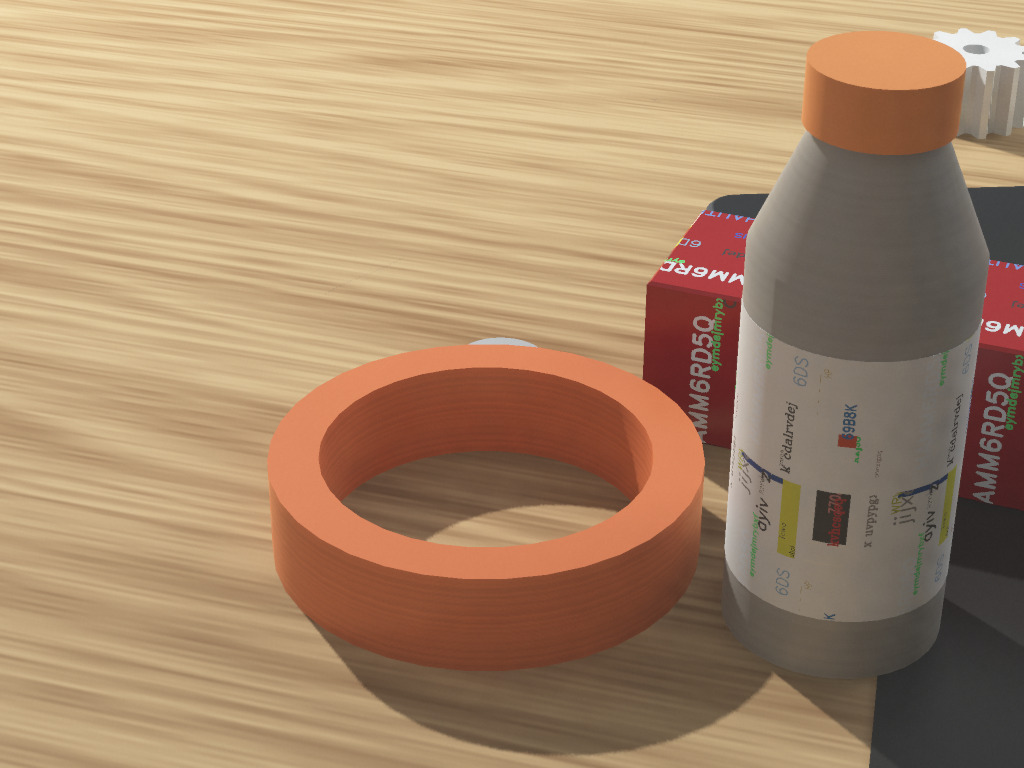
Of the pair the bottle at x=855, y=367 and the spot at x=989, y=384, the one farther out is the spot at x=989, y=384.
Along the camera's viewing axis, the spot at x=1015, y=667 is 44.5 cm out.
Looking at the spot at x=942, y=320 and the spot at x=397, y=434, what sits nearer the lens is the spot at x=942, y=320.
